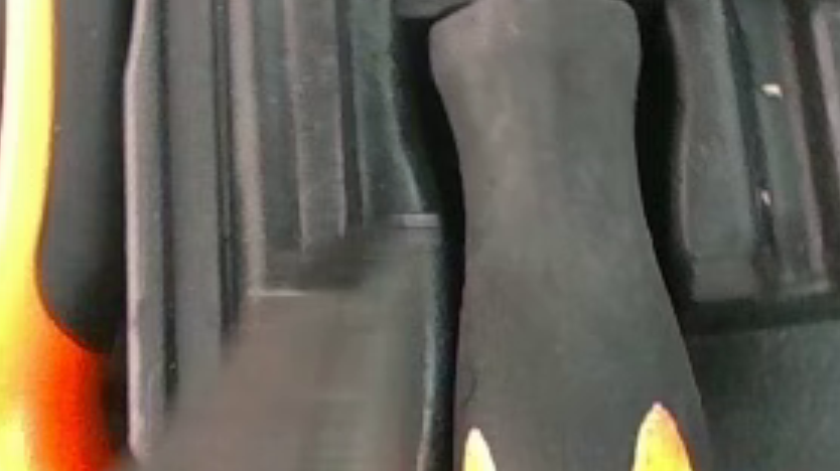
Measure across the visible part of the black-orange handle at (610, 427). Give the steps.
Physical size ≈ 2.2 cm
Opposite edges: (454, 443), (703, 418)
Size in the image = √((703 − 454)² + (443 − 418)²) = 250 px
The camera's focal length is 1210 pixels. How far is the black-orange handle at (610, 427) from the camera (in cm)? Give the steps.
Distance from the camera = focal length × physical size ÷ size in the image = 1210 × 2.2 ÷ 250 = 10.6 cm
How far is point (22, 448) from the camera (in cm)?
10.4
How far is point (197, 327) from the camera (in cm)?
10.4
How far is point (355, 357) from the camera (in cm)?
8.3
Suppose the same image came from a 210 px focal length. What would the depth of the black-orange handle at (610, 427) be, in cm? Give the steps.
Distance from the camera = focal length × physical size ÷ size in the image = 210 × 2.2 ÷ 250 = 1.8 cm
